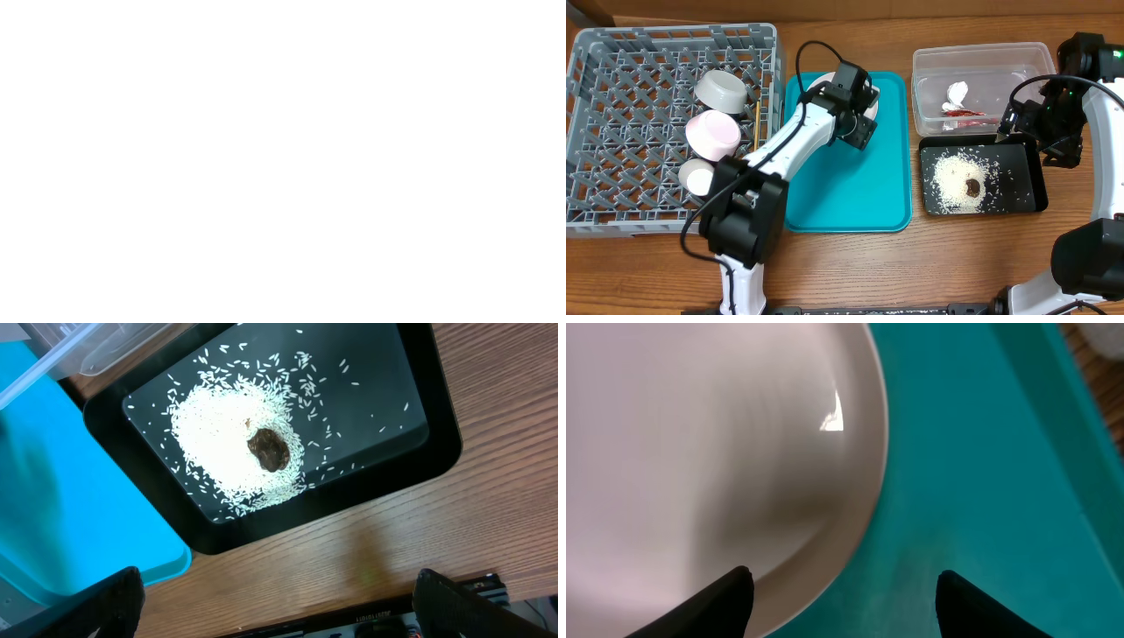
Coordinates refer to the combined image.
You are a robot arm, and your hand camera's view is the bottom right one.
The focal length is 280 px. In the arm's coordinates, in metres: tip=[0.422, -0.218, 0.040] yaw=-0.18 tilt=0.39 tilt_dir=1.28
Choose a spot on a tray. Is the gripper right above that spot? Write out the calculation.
Tray: pixel (985, 454)
Where the gripper would land: (840, 546)
Offset right in the image ≈ 0.068 m
Offset up in the image ≈ 0.043 m
Image right, in the arm's axes = (cos(yaw), sin(yaw)) = (cos(-0.18), sin(-0.18)) = (0.984, -0.179)
Image up, in the arm's axes = (-sin(yaw), cos(yaw)) = (0.179, 0.984)
Move = offset right * image right + offset up * image up = 0.068 * (0.984, -0.179) + 0.043 * (0.179, 0.984) = (0.075, 0.030) m
Target = tip + move = (0.422, -0.218) + (0.075, 0.030) = (0.497, -0.188) m
Distance to move = sqrt(0.075^2 + 0.030^2) = 0.081 m
Lined up (within 0.02 m)? 0.081 >= 0.02, so no
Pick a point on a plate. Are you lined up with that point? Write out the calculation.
Plate: pixel (697, 454)
Where the gripper would land: (840, 546)
Offset right in the image ≈ -0.063 m
Offset up in the image ≈ 0.042 m
Image right, in the arm's axes = (cos(yaw), sin(yaw)) = (cos(-0.18), sin(-0.18)) = (0.984, -0.179)
Image up, in the arm's axes = (-sin(yaw), cos(yaw)) = (0.179, 0.984)
Move = offset right * image right + offset up * image up = -0.063 * (0.984, -0.179) + 0.042 * (0.179, 0.984) = (-0.054, 0.053) m
Target = tip + move = (0.422, -0.218) + (-0.054, 0.053) = (0.368, -0.165) m
Distance to move = sqrt((-0.054)^2 + 0.053^2) = 0.076 m
Lined up (within 0.02 m)? 0.076 >= 0.02, so no
